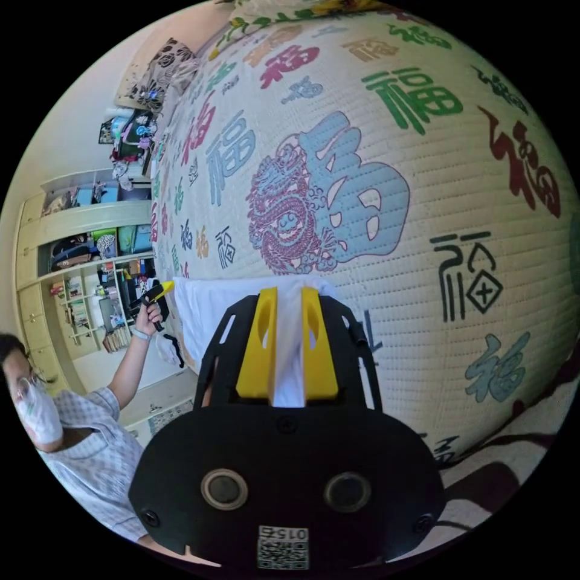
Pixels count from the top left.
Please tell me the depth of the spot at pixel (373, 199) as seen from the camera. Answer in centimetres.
11.9 cm
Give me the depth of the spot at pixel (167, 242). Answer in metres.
0.529 m
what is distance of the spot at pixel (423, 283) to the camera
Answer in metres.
0.111 m
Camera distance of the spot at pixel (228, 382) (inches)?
2.4 in
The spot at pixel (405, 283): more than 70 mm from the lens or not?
yes
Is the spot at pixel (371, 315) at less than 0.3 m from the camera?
yes
